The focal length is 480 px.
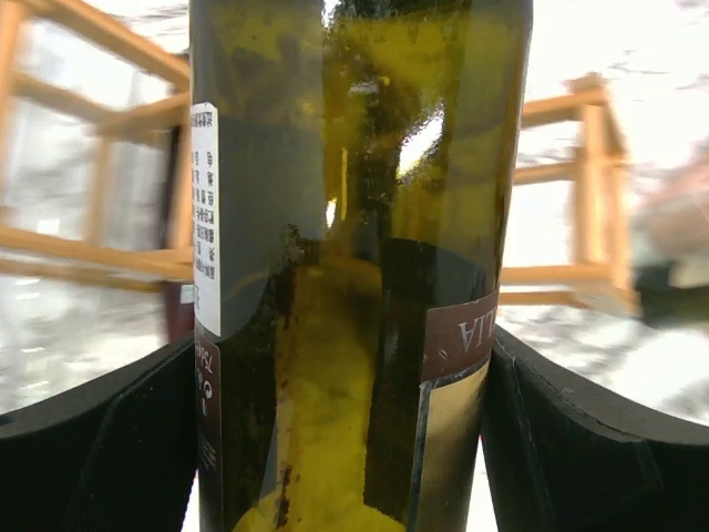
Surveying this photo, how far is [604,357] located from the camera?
50.7 cm

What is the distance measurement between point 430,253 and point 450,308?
0.036 ft

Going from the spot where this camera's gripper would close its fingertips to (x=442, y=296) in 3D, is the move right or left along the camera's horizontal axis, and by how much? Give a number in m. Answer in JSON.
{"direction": "right", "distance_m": 0.018}

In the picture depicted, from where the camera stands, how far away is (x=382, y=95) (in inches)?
2.88

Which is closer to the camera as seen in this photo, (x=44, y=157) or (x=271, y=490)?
(x=271, y=490)

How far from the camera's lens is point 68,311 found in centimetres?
41.9

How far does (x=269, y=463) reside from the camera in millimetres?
85

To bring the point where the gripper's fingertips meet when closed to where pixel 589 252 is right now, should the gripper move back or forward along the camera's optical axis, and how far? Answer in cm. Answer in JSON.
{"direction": "forward", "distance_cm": 11.1}

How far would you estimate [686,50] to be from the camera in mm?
604

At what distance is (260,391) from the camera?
0.084 metres

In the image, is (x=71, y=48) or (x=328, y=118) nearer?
(x=328, y=118)

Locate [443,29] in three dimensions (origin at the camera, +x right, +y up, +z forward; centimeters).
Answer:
(1.4, 3.6, 7.2)

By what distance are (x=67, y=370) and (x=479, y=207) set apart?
17.10 inches

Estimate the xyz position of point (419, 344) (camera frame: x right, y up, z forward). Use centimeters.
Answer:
(1.1, -1.3, 8.2)

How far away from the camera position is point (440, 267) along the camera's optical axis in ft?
0.264

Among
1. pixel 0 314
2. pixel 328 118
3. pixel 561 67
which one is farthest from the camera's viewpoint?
pixel 561 67

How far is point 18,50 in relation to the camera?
22.5cm

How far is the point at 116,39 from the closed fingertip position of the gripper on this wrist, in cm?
22.5

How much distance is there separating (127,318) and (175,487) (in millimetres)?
357

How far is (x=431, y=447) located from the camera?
8.7cm

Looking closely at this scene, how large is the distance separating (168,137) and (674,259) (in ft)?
1.575

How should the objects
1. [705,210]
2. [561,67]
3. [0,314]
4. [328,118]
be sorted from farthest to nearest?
[561,67]
[705,210]
[0,314]
[328,118]

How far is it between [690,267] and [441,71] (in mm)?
483

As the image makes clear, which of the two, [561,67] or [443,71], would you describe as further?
[561,67]

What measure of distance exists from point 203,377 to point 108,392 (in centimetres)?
1.7

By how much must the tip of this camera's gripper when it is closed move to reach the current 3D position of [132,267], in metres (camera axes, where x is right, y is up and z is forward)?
(-0.115, 0.020, 0.108)

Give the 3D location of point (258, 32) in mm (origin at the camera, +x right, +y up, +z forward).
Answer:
(-14, 35, 73)
